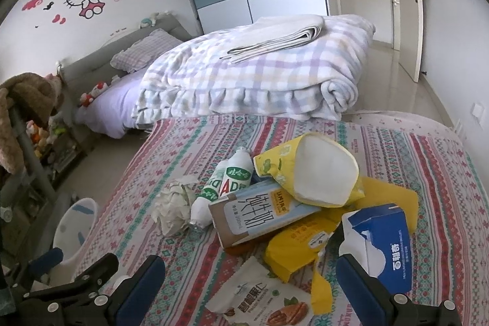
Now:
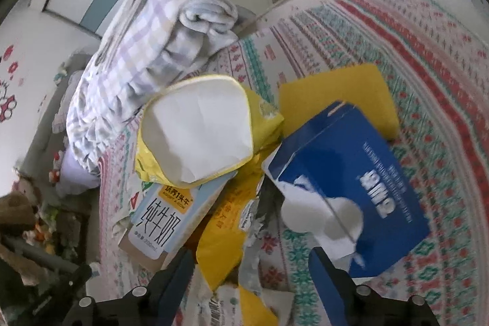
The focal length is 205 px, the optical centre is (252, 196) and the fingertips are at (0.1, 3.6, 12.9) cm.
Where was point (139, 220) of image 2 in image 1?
[244, 199]
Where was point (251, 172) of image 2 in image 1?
[325, 215]
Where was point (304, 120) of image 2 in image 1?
[373, 204]
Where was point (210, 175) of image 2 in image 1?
[315, 201]
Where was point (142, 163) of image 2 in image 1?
[282, 164]
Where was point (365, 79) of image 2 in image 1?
[408, 197]
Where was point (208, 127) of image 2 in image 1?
[331, 173]
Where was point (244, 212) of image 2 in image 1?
[316, 236]
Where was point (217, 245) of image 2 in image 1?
[290, 249]
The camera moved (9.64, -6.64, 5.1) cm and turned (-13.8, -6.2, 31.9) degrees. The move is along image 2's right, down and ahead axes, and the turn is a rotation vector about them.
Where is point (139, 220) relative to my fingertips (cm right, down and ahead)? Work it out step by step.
Match in image 1: (244, 199)
Lens distortion: too large to triangulate
Estimated depth ≈ 15.3 cm
Right of the camera ≈ -9.5 cm
Down from the camera ≈ 2.0 cm
From the fingertips = (right, down, depth) - fingertips = (-9.5, 2.0, 15.3) - (0.1, 3.6, 12.9) = (-9.6, -1.6, 2.4) cm
Between the fingers? no
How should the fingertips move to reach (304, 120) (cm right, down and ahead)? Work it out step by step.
Match in image 1: (373, 204)
Lens distortion: too large to triangulate
Estimated depth ≈ 13.5 cm
Right of the camera ≈ 3.7 cm
Down from the camera ≈ -5.5 cm
From the fingertips = (right, down, depth) - fingertips = (3.7, -5.5, 13.5) - (0.1, 3.6, 12.9) = (3.6, -9.1, 0.6) cm
Between the fingers? no
